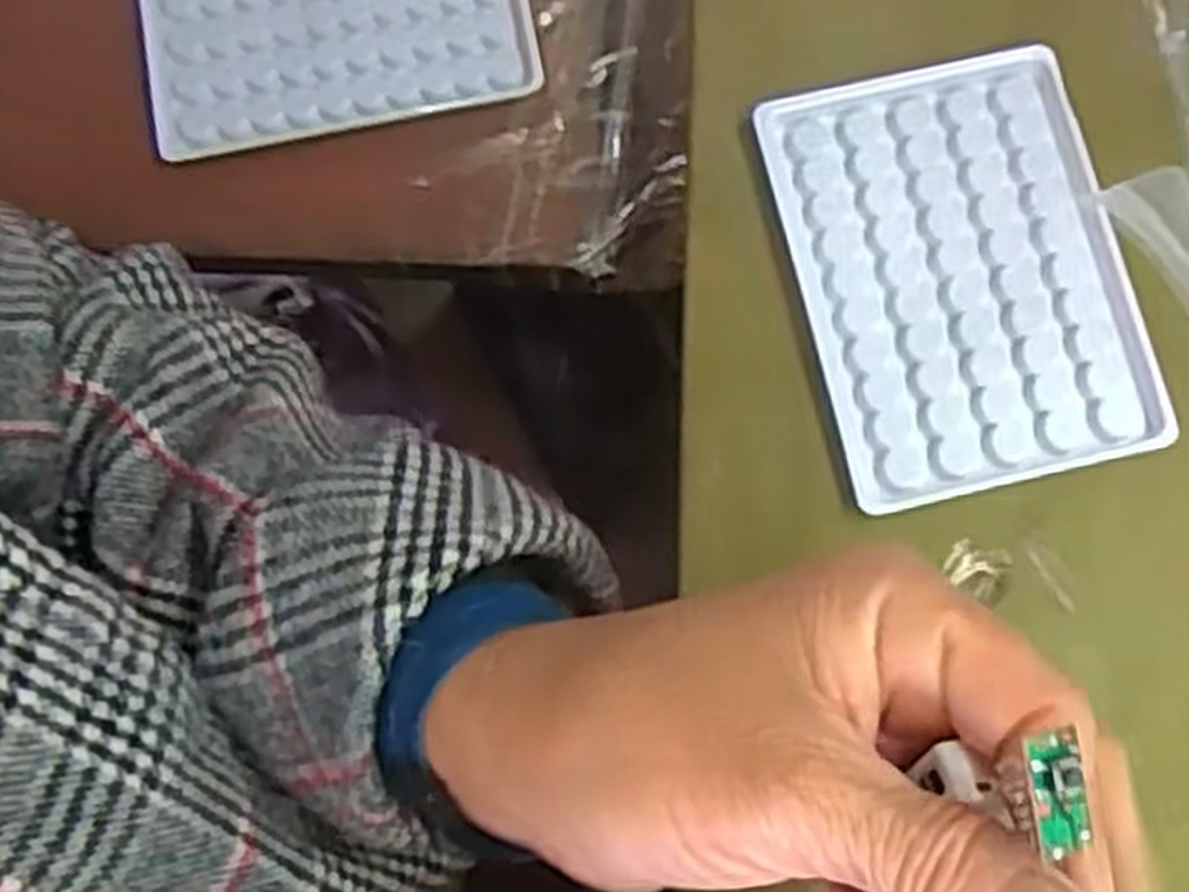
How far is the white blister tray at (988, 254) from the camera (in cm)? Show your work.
Edge pixels: (902, 73), (1020, 483)
Real size ~ 12.5 cm
Apparent size = sqrt((1020 - 902)**2 + (483 - 73)**2) = 427 px
Focal length ~ 1230 px
Depth = focal length * real size / apparent size = 1230 * 12.5 / 427 = 36.0 cm
